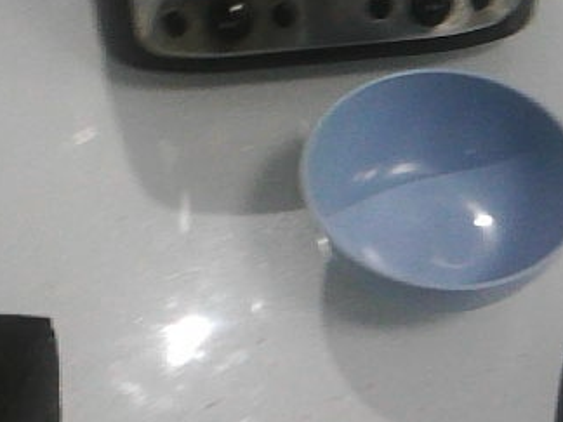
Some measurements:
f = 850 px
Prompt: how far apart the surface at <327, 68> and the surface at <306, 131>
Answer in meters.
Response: 0.053 meters

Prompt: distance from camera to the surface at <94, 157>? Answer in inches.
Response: 19.0 inches

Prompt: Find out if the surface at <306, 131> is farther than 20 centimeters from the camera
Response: Yes

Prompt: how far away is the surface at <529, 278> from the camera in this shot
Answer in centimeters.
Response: 36.8 centimeters

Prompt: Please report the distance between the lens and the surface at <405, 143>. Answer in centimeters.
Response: 45.2 centimeters

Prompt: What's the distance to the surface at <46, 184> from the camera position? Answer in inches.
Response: 18.6 inches

